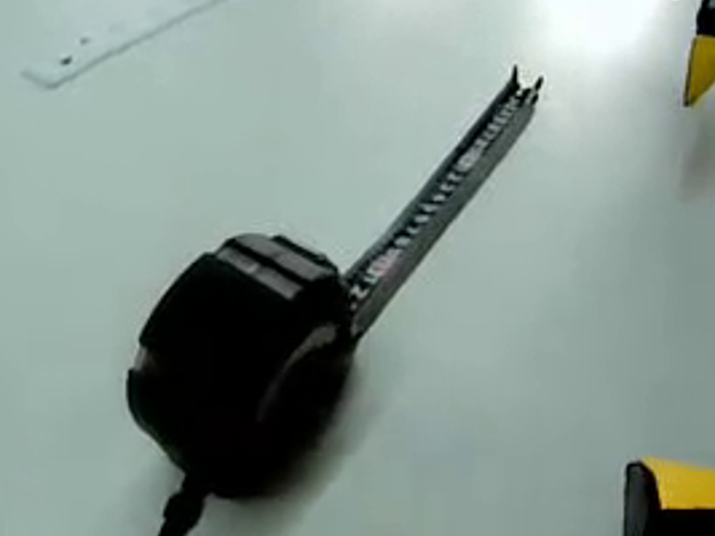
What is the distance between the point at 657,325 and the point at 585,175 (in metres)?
0.116

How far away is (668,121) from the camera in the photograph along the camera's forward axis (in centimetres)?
39.2

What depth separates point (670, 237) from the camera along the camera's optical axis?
1.005 ft

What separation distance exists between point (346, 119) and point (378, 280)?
141 mm

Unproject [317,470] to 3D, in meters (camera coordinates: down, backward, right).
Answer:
(0.078, -0.209, -0.014)

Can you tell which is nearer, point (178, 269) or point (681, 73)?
point (178, 269)

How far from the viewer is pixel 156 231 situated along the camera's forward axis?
0.928 ft

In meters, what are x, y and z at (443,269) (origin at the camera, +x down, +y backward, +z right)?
(0.001, -0.280, 0.042)

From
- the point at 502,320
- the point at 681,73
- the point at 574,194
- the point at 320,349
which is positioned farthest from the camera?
the point at 681,73

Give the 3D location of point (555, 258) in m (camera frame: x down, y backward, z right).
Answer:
(-0.004, -0.290, 0.106)

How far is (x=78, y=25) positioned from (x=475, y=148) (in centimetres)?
37.4

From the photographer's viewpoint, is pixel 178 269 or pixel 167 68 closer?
pixel 178 269

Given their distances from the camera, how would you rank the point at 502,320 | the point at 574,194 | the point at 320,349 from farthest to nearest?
the point at 574,194, the point at 502,320, the point at 320,349

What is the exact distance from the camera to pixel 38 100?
0.360 meters

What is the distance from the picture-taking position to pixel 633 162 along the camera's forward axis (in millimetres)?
353

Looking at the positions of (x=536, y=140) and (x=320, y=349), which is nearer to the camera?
(x=320, y=349)

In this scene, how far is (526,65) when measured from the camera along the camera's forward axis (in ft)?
1.406

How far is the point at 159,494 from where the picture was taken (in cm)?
19.5

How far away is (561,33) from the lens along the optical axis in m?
0.480

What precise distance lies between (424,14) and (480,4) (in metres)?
0.074

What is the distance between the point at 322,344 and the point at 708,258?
0.827 ft

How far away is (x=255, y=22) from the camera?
0.447 metres

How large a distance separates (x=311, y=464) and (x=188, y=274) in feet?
0.308
